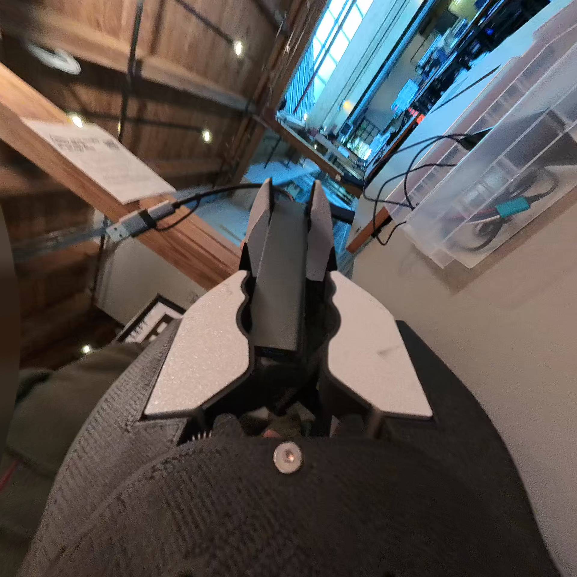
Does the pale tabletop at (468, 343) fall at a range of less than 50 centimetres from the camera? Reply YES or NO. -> YES
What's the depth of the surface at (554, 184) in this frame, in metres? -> About 0.237 metres
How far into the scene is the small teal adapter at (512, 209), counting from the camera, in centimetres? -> About 25.1 centimetres
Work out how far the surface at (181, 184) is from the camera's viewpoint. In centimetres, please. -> About 457.9 centimetres
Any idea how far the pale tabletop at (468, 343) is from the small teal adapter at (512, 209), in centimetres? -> About 15.1 centimetres
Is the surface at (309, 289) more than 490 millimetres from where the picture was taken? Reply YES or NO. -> NO
